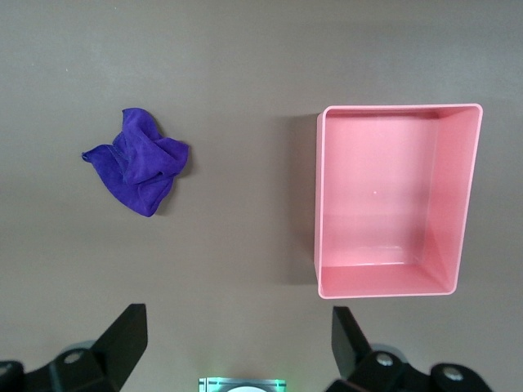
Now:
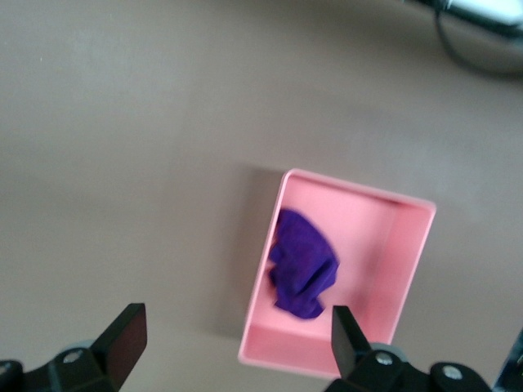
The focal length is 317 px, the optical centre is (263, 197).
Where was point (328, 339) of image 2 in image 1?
[397, 264]
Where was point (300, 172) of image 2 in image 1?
[335, 108]
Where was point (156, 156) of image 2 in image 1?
[194, 132]
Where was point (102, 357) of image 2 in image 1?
on the gripper
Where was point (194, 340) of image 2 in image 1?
[273, 293]
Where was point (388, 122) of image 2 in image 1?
[412, 33]
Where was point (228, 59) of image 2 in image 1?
[236, 16]
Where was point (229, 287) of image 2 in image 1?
[292, 237]
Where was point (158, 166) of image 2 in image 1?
[198, 140]
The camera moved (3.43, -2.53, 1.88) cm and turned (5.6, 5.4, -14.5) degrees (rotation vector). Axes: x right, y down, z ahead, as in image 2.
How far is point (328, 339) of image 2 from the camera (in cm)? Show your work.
In image 1: (397, 264)
Lens distortion: small
With the camera's turn undone = (397, 264) rotated by (-5.6, -5.4, 14.5) degrees = (342, 322)
Shift in y = 322 − 339 = -17 px
Pixels from centre = 322 − 197 = 125 px
Depth = (focal length × move down − pixels from centre × move ahead) / shift = (317 × (-2.53) − 125 × 1.88) / (-17) = (-802.01 − 235) / (-17) = -1037.01 / (-17) = 61.0 cm
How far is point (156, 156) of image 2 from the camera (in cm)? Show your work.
In image 1: (194, 132)
Lens distortion: small
With the camera's turn undone = (194, 132) rotated by (-5.6, -5.4, 14.5) degrees = (179, 143)
Shift in x = 179 − 156 = 23 px
Pixels from centre = 179 − 263 = -84 px
Depth = (focal length × move right − pixels from centre × move ahead) / shift = (317 × 3.43 − (-84) × 1.88) / 23 = (1087.31 − (-157.92)) / 23 = 1245.23 / 23 = 54.1 cm
